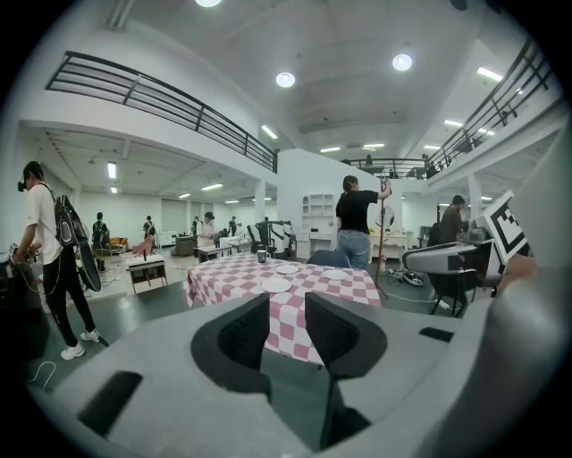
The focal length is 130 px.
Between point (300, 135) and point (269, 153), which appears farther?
point (300, 135)

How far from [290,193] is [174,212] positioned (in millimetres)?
5637

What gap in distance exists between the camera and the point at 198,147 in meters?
2.108

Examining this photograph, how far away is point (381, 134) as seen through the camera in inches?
212.31

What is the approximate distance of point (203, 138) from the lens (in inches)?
84.49

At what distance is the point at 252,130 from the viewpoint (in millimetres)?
3754

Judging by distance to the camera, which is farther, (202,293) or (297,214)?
(297,214)

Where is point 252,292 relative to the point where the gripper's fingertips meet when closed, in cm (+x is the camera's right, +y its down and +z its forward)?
(-17.1, 25.7, 50.0)

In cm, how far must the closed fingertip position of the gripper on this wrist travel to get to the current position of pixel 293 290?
58.8

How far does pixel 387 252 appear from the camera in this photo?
3.311m

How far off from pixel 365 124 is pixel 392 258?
20.060 ft

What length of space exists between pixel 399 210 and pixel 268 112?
532.5cm

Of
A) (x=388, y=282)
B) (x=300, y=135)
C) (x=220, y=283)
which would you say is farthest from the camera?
(x=300, y=135)

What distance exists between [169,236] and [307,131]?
863.1cm

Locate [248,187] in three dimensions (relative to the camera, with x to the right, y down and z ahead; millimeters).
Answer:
(-1497, -1613, 5086)

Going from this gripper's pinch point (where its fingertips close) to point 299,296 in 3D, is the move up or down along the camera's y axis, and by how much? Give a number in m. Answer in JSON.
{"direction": "down", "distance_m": 0.258}

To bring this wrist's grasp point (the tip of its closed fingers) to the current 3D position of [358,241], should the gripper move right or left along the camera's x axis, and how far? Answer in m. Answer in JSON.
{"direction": "right", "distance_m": 0.709}

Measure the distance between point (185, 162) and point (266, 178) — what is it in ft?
7.891

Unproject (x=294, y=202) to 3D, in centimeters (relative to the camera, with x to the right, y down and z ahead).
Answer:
(27.9, -85.6, 442.6)

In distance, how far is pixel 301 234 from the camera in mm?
3787

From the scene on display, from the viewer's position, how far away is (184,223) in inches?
232.77

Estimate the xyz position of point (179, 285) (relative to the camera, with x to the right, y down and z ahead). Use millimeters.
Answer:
(-1901, 1025, 1928)

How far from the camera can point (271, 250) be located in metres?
3.093

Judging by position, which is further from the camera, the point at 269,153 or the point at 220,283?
the point at 269,153

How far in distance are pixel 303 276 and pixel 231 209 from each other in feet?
20.340

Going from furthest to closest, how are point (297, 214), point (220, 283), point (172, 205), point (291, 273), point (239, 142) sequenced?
point (172, 205) > point (297, 214) > point (239, 142) > point (291, 273) > point (220, 283)

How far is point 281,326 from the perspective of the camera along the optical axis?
48.6 cm
